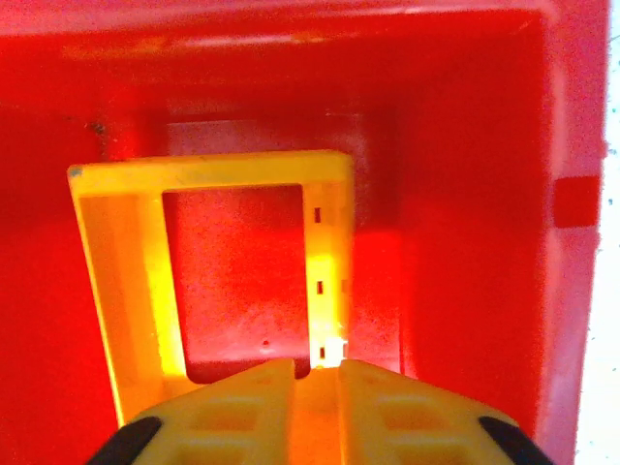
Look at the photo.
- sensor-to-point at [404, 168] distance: 11.7 cm
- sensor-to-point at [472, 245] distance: 7.6 cm
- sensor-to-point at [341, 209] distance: 9.7 cm
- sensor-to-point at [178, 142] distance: 12.4 cm
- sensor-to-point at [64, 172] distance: 10.2 cm
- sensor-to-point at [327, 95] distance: 9.6 cm
